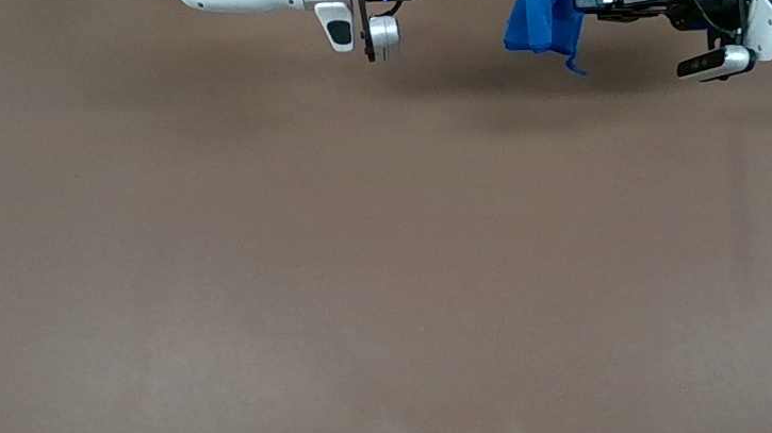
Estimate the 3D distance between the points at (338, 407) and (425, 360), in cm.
14.2
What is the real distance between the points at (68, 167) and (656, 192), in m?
0.957
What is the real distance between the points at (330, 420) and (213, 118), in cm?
52.1
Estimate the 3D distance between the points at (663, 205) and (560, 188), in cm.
16.3
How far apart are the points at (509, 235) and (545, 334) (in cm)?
15.6
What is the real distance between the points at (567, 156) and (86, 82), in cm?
82.7
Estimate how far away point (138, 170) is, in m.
1.139
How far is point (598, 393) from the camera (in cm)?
99.8
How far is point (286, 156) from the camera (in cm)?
113.9
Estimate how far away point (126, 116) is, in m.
1.172
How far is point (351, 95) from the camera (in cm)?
117.6
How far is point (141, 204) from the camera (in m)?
1.117
